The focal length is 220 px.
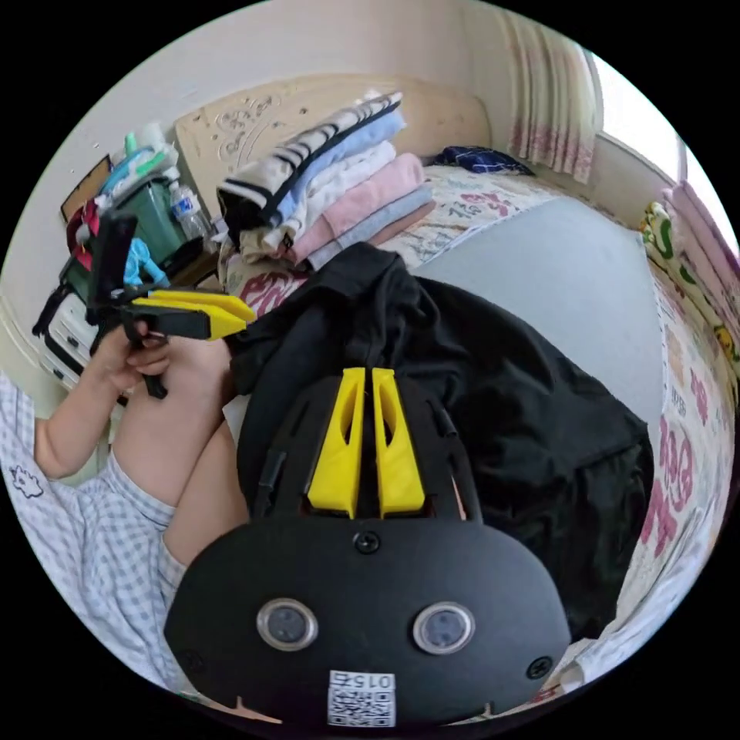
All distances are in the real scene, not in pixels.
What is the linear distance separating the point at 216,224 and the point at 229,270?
0.610 meters

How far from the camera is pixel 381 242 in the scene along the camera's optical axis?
0.467 metres

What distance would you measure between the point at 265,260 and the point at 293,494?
572 mm

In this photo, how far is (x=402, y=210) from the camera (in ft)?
1.481

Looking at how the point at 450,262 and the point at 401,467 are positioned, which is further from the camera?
the point at 450,262

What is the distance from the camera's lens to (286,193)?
9.61 inches

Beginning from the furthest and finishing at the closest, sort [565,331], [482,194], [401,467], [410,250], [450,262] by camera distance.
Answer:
[482,194] → [410,250] → [450,262] → [565,331] → [401,467]

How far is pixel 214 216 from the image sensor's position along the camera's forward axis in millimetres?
732

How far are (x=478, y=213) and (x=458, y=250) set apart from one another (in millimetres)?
315

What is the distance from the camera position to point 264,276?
434 mm

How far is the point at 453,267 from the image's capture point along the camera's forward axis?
0.360 m

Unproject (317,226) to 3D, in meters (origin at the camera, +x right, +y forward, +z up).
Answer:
(-0.103, 0.346, 0.278)

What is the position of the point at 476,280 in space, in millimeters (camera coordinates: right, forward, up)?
(182, 334, 163)

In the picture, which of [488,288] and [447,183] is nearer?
[488,288]

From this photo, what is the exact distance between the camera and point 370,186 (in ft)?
1.175

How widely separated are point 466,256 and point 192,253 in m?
0.833

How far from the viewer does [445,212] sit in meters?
0.539
